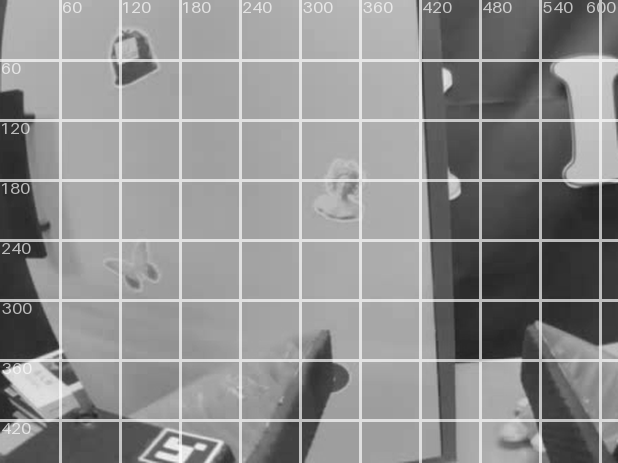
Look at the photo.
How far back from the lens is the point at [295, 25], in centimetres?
Approx. 30.8 cm.
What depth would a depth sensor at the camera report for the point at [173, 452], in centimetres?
Approx. 8.3 cm.
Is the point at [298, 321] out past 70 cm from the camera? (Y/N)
N.
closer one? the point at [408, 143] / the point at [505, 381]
The point at [408, 143].
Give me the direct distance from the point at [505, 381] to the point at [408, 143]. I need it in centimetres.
Approx. 63.7 cm.
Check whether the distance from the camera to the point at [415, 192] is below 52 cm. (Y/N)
Y.
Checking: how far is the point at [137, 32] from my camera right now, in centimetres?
Approx. 32.5 cm.
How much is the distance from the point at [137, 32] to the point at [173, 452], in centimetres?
Approx. 35.7 cm.
